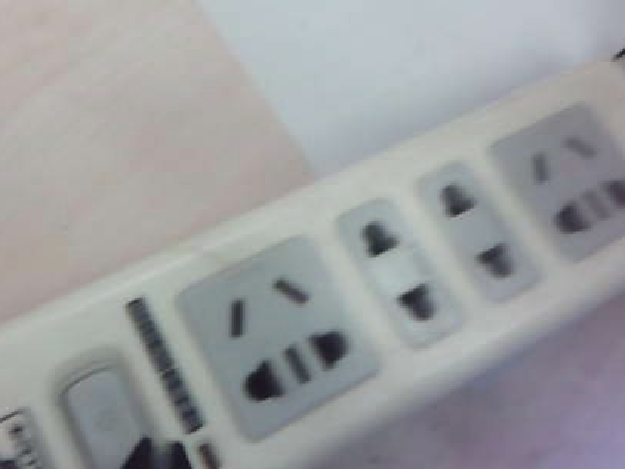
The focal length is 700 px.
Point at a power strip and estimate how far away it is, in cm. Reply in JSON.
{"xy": [340, 311], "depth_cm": 15.3}
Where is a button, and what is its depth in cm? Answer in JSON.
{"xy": [100, 412], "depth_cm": 13.8}
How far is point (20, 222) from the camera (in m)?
0.19
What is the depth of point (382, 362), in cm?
15.0
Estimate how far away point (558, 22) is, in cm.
24.1
